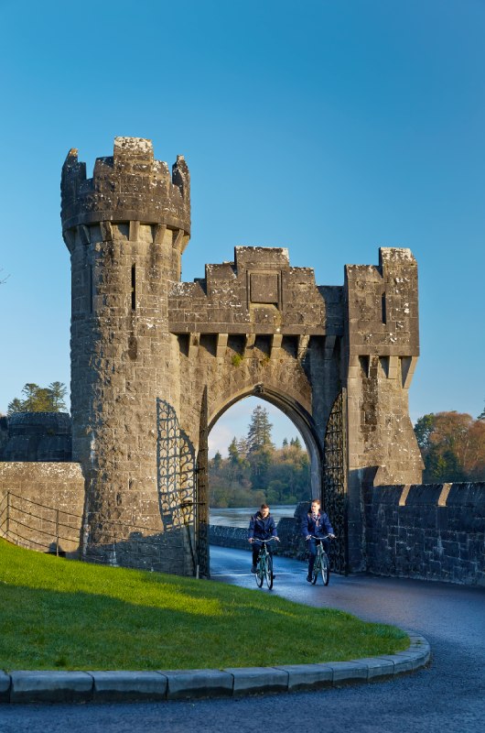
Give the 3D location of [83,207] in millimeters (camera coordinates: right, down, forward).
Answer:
(-3344, -3344, 18953)

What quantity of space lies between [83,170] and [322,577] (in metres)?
9.82

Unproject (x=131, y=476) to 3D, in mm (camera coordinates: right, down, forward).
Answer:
(-2265, 2246, 18328)

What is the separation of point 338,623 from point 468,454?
2532 inches

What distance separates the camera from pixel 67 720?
5.49 meters

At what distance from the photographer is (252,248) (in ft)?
64.6

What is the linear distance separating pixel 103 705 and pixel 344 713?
159cm

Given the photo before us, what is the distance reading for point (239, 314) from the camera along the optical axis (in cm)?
1938

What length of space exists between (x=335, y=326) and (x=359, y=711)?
1432 centimetres

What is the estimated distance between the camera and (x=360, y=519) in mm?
19250

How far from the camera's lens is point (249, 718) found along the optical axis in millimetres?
5723

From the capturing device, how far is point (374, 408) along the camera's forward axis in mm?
19859

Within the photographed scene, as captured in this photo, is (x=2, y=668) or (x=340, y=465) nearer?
(x=2, y=668)

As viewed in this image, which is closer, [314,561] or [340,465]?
[314,561]

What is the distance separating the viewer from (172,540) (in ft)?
60.0

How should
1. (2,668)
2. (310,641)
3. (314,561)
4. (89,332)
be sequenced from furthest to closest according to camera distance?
(89,332), (314,561), (310,641), (2,668)

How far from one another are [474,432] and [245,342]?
56.2 meters

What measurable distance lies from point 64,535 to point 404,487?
684cm

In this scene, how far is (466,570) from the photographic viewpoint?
1452cm

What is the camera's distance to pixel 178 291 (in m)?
19.3

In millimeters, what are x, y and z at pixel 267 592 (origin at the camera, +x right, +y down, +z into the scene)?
(392, 3509, 14000)

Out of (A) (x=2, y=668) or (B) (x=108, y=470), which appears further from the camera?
(B) (x=108, y=470)

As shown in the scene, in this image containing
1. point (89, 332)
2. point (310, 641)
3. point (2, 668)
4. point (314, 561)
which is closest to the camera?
point (2, 668)
